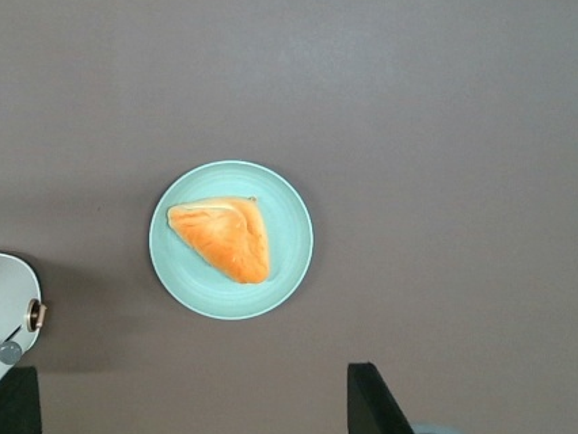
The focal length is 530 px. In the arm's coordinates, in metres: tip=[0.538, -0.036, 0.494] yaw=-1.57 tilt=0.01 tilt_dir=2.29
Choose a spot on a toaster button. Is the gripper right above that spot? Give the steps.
Toaster button: pixel (6, 353)
Where the gripper would land: (227, 171)
Offset right in the picture ≈ -0.225 m
Offset up in the picture ≈ -0.165 m
Picture right, in the arm's axes = (cos(yaw), sin(yaw)) = (cos(-1.57), sin(-1.57)) = (0.001, -1.000)
Picture up, in the arm's axes = (-sin(yaw), cos(yaw)) = (1.000, 0.001)
Move = offset right × picture right + offset up × picture up = -0.225 × (0.001, -1.000) + (-0.165) × (1.000, 0.001) = (-0.165, 0.225) m
New position = tip + move = (0.538, -0.036) + (-0.165, 0.225) = (0.373, 0.189) m
Distance to move = √((-0.165)² + 0.225²) = 0.279 m
Lined up (within 0.02 m)? 0.279 ≥ 0.02, so no
